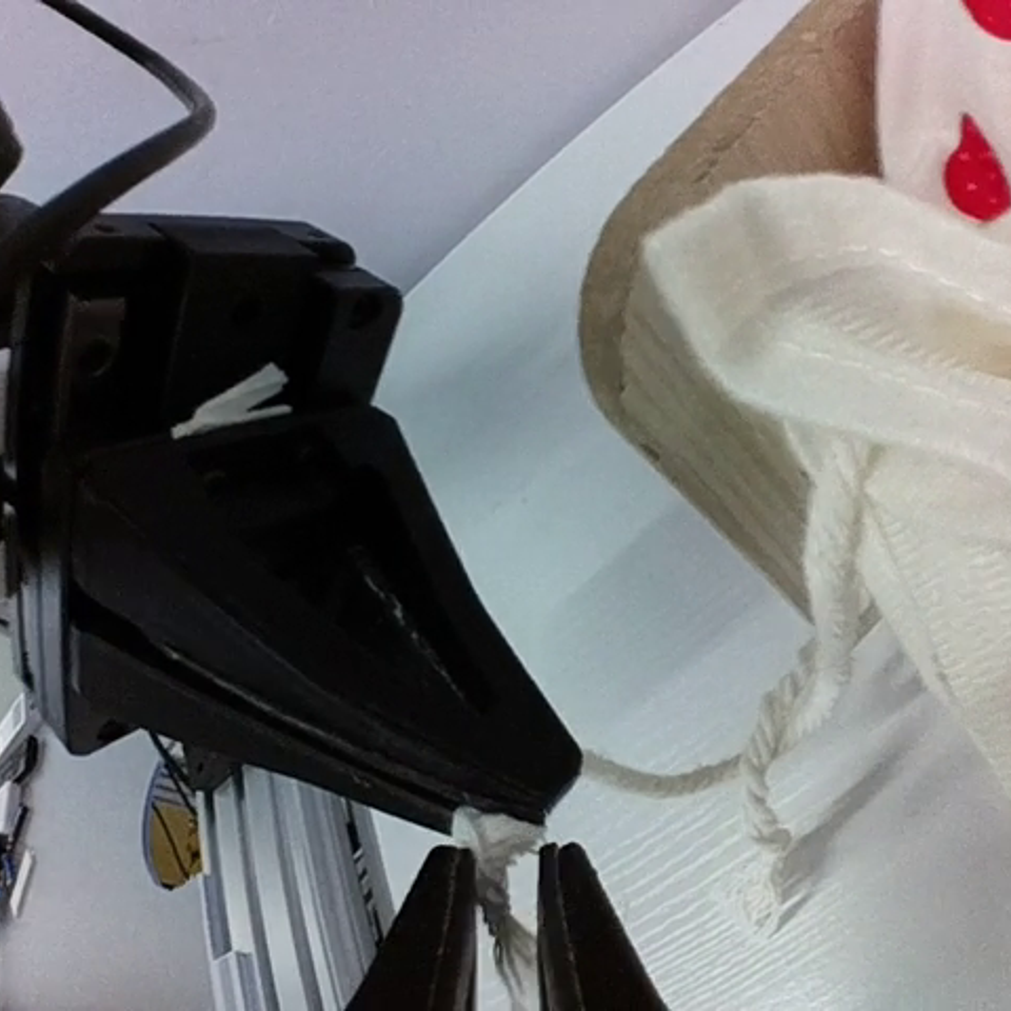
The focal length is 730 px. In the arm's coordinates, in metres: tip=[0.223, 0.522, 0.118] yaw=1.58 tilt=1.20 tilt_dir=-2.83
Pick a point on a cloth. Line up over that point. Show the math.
Cloth: pixel (976, 346)
Going straight down, the gripper lands at: (781, 897)
Offset right in the image ~ 0.078 m
Offset up in the image ~ 0.035 m
Image right, in the arm's axes = (cos(yaw), sin(yaw)) = (cos(1.58), sin(1.58)) = (-0.009, 1.000)
Image up, in the arm's axes = (-sin(yaw), cos(yaw)) = (-1.000, -0.009)
Move = offset right * image right + offset up * image up = 0.078 * (-0.009, 1.000) + 0.035 * (-1.000, -0.009) = (-0.036, 0.078) m
Target = tip + move = (0.223, 0.522) + (-0.036, 0.078) = (0.187, 0.600) m
Distance to move = sqrt((-0.036)**2 + 0.078**2) = 0.086 m
Lined up before moving (within 0.02 m)? 0.086 >= 0.02, so no
